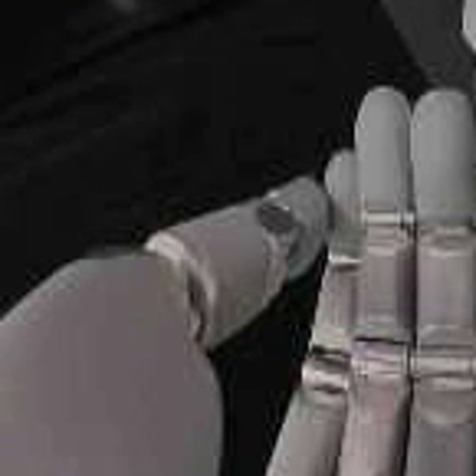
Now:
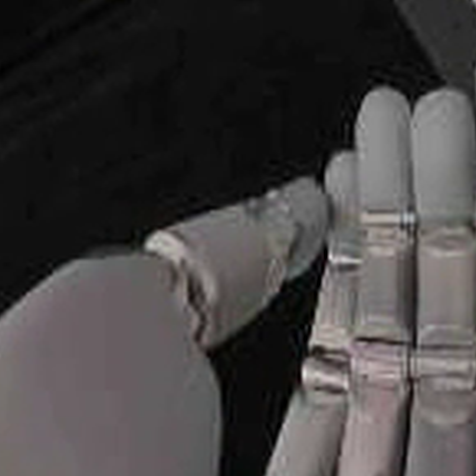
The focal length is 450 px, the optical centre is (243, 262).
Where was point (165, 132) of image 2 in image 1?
[186, 173]
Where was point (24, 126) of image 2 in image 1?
[46, 149]
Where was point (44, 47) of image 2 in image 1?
[69, 72]
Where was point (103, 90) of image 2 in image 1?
[126, 122]
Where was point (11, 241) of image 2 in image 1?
[26, 264]
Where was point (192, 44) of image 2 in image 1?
[217, 86]
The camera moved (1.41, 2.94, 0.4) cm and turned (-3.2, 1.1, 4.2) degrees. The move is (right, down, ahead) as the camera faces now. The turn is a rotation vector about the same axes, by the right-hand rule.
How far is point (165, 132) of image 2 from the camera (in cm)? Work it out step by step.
In image 1: (186, 173)
Lens distortion: too large to triangulate
Estimated depth ≈ 105.2 cm
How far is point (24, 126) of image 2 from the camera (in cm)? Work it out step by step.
In image 1: (46, 149)
Lens distortion: too large to triangulate
Estimated depth ≈ 120.6 cm
